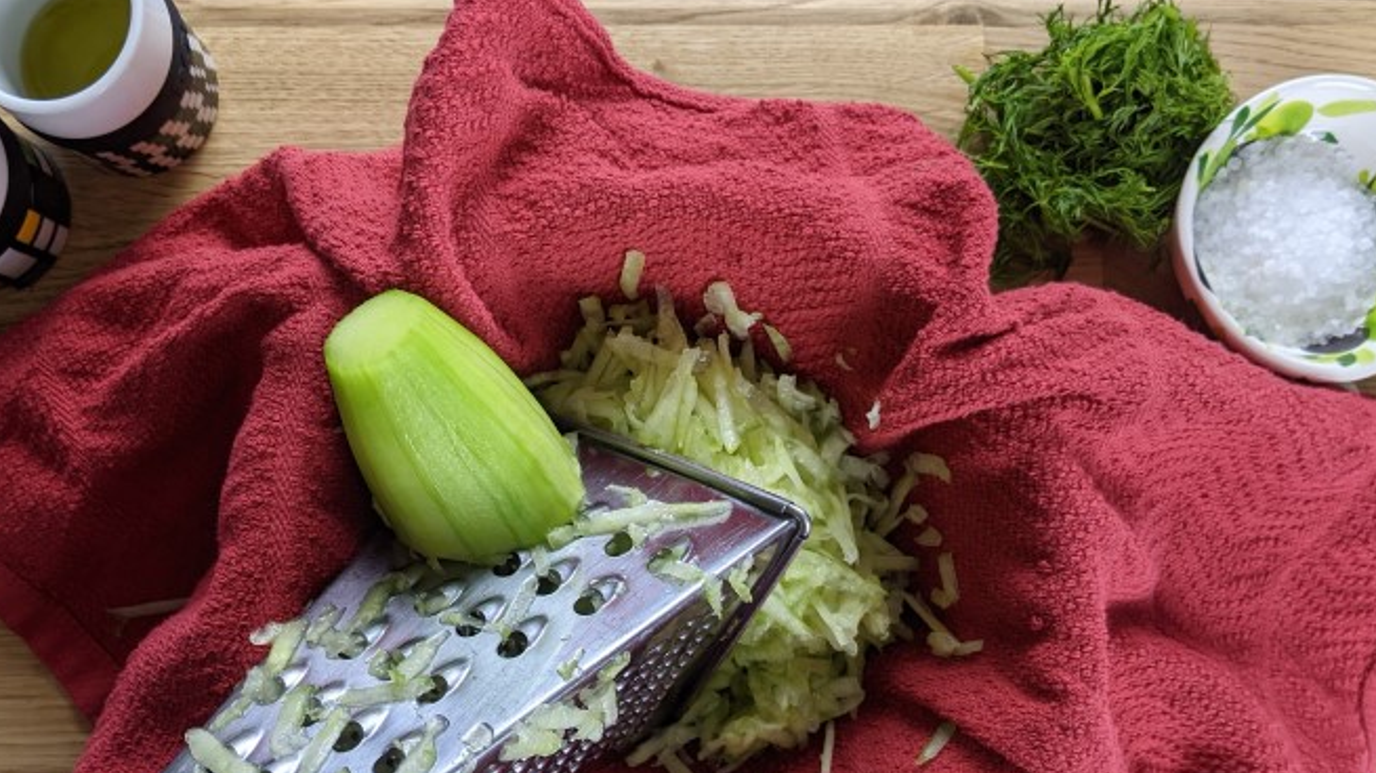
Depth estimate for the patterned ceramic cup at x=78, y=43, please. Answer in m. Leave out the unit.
0.445
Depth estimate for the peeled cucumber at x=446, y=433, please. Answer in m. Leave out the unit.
0.385
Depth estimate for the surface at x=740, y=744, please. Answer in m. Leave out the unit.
0.446
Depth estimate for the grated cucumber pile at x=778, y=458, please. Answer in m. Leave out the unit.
0.425
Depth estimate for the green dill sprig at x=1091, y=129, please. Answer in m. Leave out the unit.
0.460
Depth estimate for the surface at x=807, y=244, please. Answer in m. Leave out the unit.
0.420
